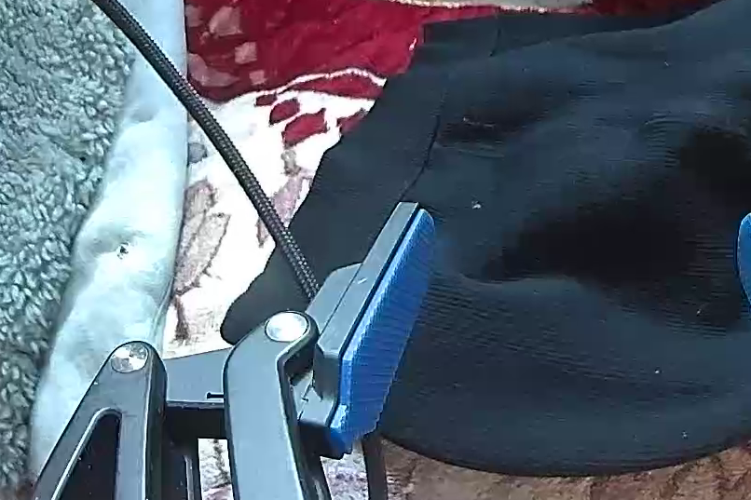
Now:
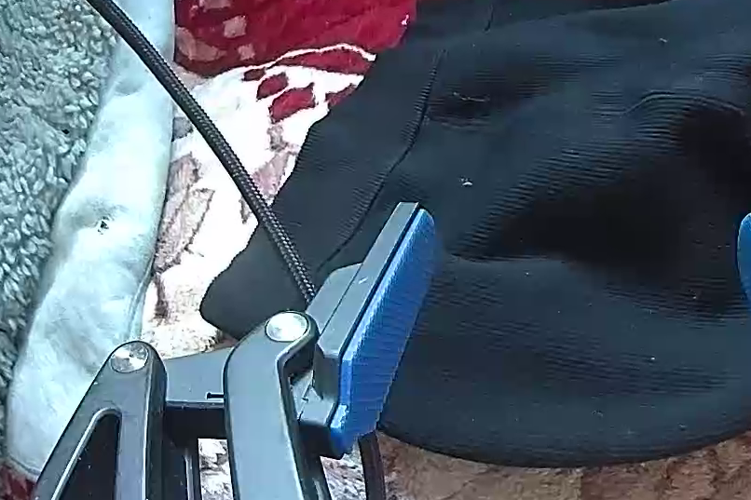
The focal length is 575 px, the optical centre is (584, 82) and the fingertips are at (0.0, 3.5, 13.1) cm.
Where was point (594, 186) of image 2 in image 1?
[603, 206]
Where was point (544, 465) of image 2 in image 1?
[555, 474]
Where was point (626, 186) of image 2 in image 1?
[633, 205]
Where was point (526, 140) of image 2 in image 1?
[535, 163]
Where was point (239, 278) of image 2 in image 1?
[258, 300]
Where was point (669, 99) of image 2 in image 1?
[673, 119]
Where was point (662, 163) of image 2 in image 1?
[668, 182]
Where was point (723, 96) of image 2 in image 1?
[726, 115]
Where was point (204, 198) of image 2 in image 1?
[221, 223]
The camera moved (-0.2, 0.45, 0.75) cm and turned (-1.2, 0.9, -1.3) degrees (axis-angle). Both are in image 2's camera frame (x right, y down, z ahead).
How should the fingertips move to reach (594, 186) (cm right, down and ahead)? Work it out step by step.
Match in image 1: (603, 206)
Lens distortion: small
With the camera's turn undone = (603, 206) rotated by (1.2, -0.9, 1.3) degrees = (591, 194)
Shift in y = 194 - 186 = 8 px, too small to triangulate
Depth by eye ~ 19.7 cm
Right of the camera = (x - centre x) * depth / focal length = (594 - 584) * 19.7 / 575 = 0.3 cm
Down from the camera = (y - centre y) * depth / focal length = (186 - 82) * 19.7 / 575 = 3.6 cm
From the fingertips = (right, down, depth) - fingertips = (0.3, 3.6, 19.7) - (0.0, 3.5, 13.1) = (0.3, 0.1, 6.6) cm
Between the fingers? no
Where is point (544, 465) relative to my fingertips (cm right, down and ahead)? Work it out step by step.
Match in image 1: (555, 474)
Lens distortion: too large to triangulate
Depth by eye ~ 14.1 cm
Right of the camera ~ -1.2 cm
Down from the camera ~ 11.2 cm
From the fingertips = (right, down, depth) - fingertips = (-1.2, 11.2, 14.1) - (0.0, 3.5, 13.1) = (-1.2, 7.7, 1.0) cm
Between the fingers? no
